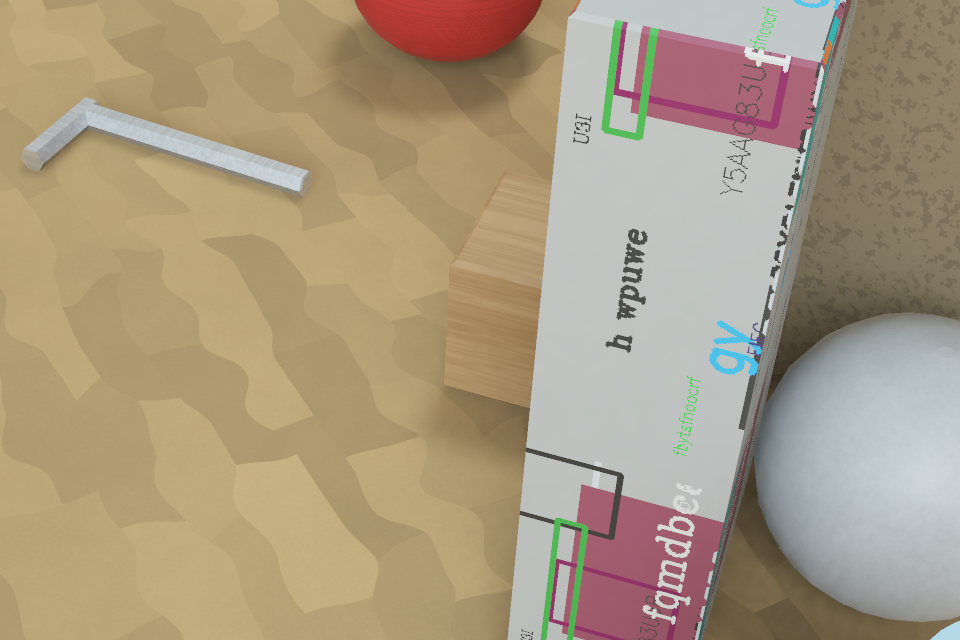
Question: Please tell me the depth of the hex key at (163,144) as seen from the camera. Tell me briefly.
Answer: Looks like 18.7 inches.

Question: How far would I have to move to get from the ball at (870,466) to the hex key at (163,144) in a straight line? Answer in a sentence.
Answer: That's roughly 9.7 inches.

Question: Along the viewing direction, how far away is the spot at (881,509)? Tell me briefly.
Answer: 12.6 inches from the camera.

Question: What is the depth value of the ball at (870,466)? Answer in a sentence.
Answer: I'd say 12.6 inches.

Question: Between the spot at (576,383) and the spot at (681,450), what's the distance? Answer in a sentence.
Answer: It's about 0.9 inches.

